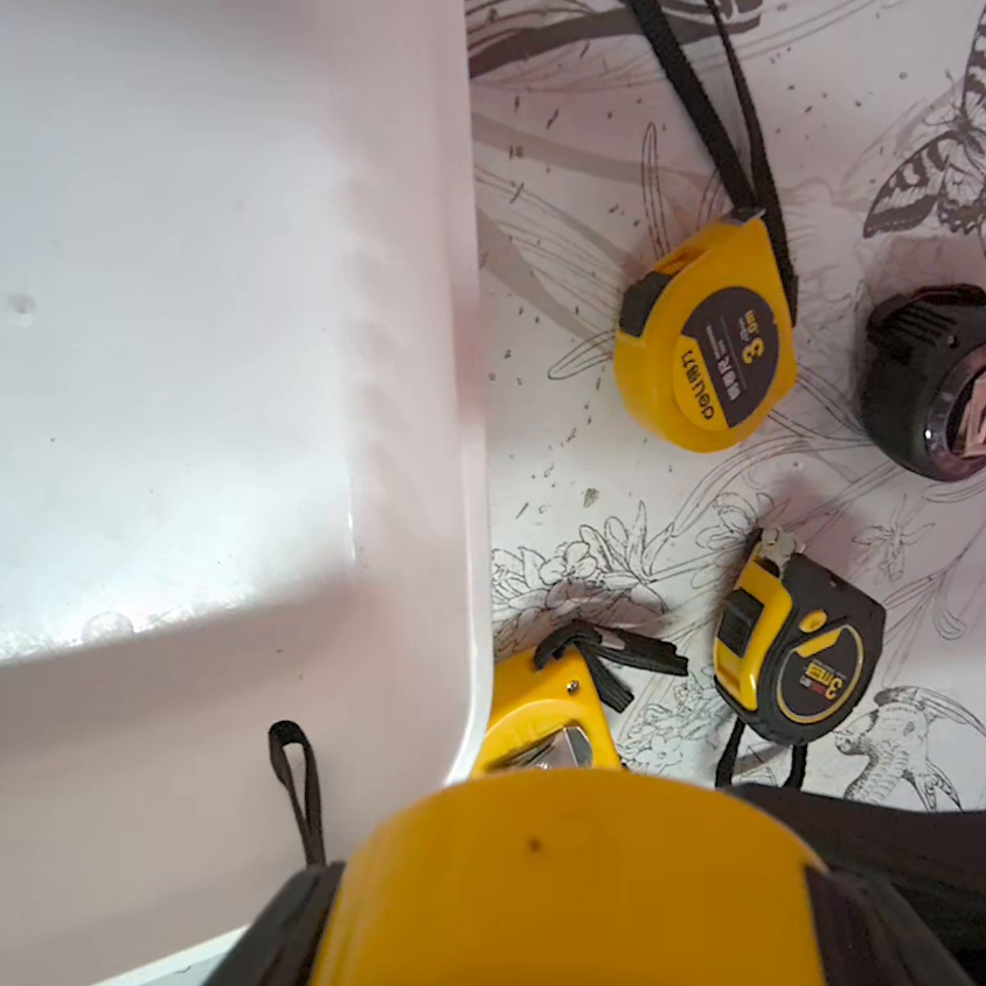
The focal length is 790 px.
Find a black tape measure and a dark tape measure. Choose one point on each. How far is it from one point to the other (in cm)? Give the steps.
Black tape measure: pixel (804, 626), depth ≈ 26.9 cm
Dark tape measure: pixel (967, 354), depth ≈ 25.6 cm
Gap in the image plane ≈ 9.9 cm
Depth gap = 26.9 - 25.6 = 1.3 cm
Distance = √(gap in the image plane² + depth gap²) = √(9.9² + 1.3²) = 10.0 cm
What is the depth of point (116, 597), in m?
0.197
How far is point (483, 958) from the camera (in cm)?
6.6
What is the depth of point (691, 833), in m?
0.076
